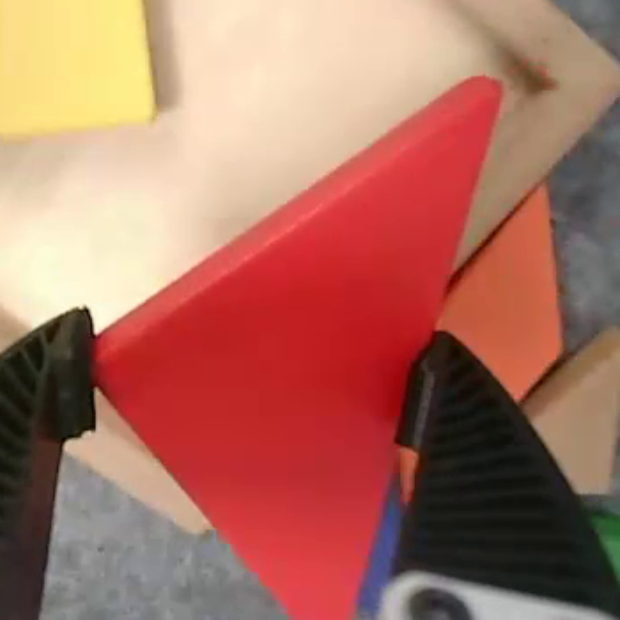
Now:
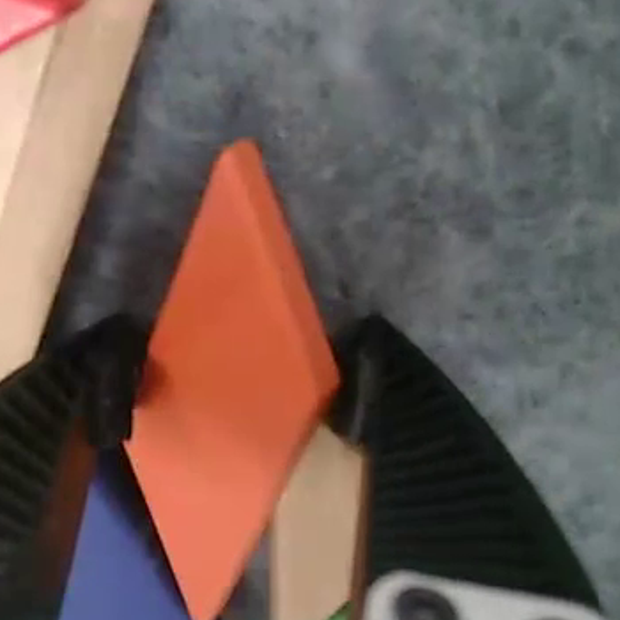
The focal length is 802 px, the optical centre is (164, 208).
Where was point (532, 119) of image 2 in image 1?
out of view
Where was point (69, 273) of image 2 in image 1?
hidden
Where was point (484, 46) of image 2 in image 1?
out of view
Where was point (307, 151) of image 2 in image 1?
[613, 247]
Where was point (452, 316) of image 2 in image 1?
out of view
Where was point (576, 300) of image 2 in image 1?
out of view
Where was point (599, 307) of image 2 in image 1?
out of view
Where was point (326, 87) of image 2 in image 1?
out of view
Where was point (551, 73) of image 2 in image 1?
out of view
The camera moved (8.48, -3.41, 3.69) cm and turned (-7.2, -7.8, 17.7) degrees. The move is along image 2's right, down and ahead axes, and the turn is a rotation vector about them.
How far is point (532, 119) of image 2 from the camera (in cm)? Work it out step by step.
In image 1: out of view, so can't triangulate
Depth: about 10.4 cm
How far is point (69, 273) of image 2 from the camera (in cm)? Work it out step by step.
In image 1: hidden, so can't triangulate
Depth: about 11.6 cm
